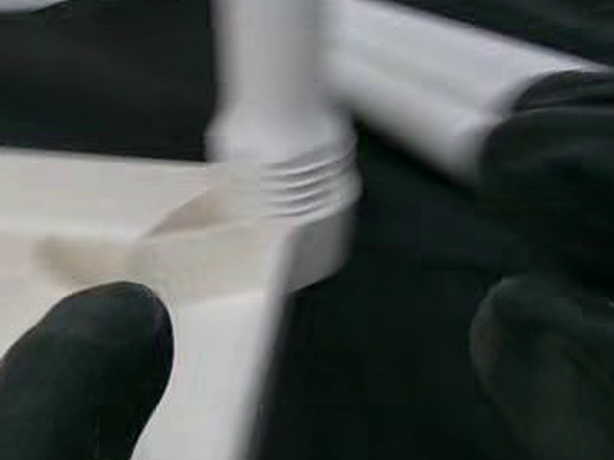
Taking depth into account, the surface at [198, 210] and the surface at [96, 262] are 4.4 cm apart.
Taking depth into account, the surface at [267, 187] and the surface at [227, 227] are 2.0 cm apart.
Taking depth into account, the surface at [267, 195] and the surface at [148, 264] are 4.9 cm apart.
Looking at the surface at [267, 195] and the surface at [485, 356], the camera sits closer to the surface at [485, 356].
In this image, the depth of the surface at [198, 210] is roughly 26.4 cm.
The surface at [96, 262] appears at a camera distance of 24.2 cm.
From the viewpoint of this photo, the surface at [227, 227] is 24.4 cm away.
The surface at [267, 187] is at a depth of 24.5 cm.
